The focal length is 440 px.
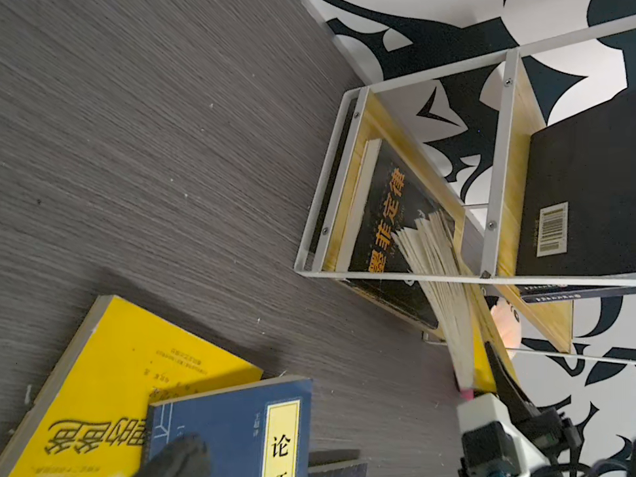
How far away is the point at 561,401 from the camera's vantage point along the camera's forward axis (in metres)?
0.890

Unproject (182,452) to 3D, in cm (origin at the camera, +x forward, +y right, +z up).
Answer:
(9.7, -2.5, -3.9)

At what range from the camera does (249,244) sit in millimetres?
408

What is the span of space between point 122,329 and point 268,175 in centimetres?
17.3

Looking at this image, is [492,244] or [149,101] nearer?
[492,244]

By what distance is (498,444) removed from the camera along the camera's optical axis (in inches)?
11.24

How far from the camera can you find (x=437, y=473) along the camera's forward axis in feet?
2.160

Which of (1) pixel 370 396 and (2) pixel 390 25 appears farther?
(1) pixel 370 396

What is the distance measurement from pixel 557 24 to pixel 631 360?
73.5 cm

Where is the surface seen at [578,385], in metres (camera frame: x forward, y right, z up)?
(0.877, 0.568, -0.302)

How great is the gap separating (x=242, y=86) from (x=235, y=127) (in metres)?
0.036

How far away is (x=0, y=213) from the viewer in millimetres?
286

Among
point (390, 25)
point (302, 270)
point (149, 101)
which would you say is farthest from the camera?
point (390, 25)

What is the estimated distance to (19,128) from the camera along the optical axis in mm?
291

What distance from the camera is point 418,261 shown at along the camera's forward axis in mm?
370

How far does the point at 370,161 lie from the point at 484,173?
1.132ft

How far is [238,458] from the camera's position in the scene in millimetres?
362

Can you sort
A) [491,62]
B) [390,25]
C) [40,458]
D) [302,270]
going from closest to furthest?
1. [40,458]
2. [491,62]
3. [302,270]
4. [390,25]

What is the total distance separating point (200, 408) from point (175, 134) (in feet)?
0.615

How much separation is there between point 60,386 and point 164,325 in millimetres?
63

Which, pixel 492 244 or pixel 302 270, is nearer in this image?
pixel 492 244

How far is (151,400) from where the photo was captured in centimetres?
32.9

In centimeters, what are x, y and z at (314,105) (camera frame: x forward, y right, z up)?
(47.0, 0.0, 13.3)
